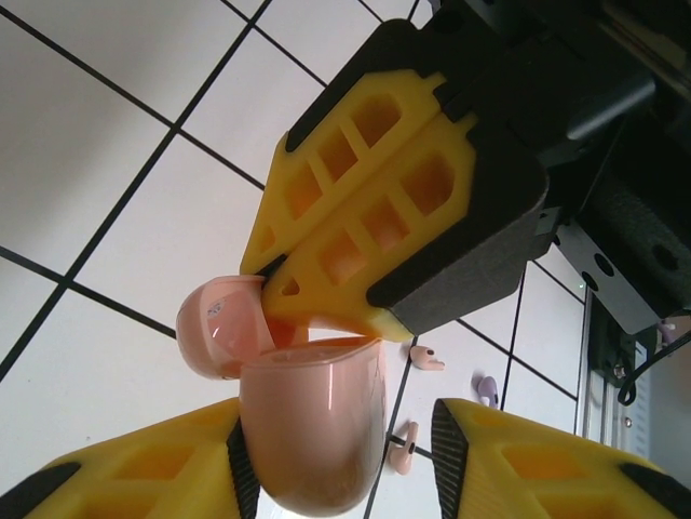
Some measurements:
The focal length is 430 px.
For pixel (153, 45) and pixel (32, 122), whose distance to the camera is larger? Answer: pixel (153, 45)
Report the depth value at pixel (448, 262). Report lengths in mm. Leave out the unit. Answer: 75
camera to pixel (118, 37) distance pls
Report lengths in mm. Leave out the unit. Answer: 229
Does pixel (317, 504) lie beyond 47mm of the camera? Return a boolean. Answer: true
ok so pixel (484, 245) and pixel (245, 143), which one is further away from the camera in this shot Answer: pixel (245, 143)
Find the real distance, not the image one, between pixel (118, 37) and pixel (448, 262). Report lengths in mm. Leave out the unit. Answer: 241
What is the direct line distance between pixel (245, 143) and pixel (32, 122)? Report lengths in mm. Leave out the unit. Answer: 105
